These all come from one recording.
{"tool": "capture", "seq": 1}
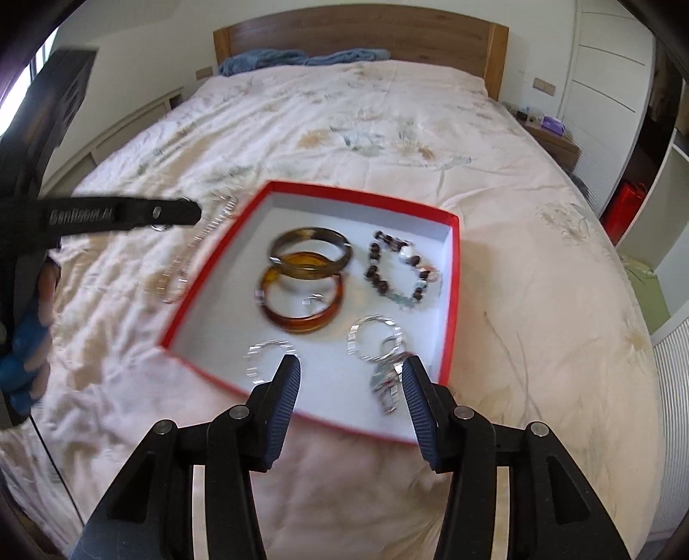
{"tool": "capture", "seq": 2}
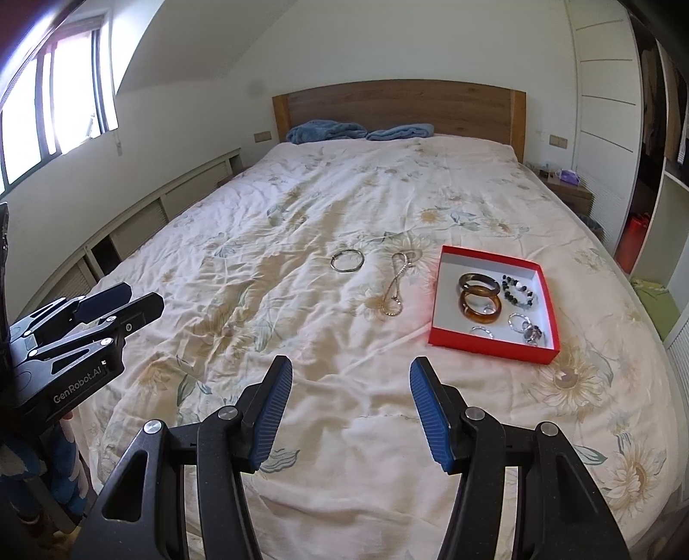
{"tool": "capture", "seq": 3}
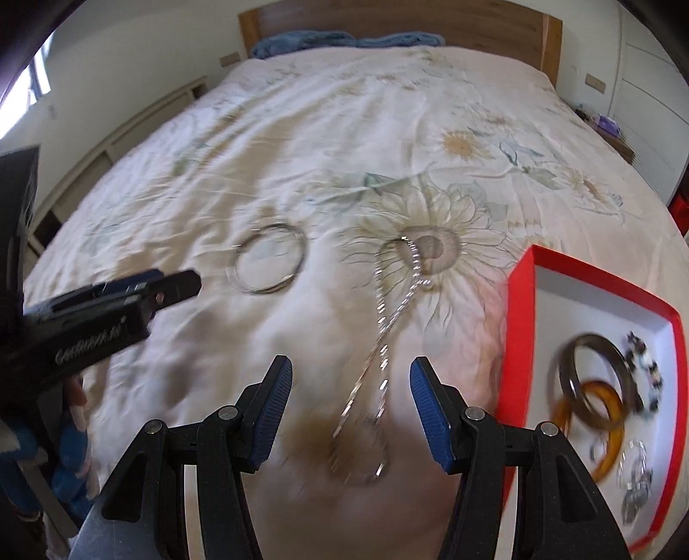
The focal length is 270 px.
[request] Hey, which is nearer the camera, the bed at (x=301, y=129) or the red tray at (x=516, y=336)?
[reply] red tray
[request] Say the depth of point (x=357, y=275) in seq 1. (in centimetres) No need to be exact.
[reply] 24
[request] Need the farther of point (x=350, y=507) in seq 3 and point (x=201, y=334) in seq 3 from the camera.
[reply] point (x=201, y=334) in seq 3
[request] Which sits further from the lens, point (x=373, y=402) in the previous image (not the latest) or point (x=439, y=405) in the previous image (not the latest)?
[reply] point (x=373, y=402) in the previous image (not the latest)
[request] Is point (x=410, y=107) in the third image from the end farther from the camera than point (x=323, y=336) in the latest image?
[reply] Yep.
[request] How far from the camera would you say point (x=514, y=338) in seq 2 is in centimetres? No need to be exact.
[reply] 35
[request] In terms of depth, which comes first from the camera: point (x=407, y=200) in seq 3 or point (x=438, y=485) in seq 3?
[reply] point (x=438, y=485) in seq 3
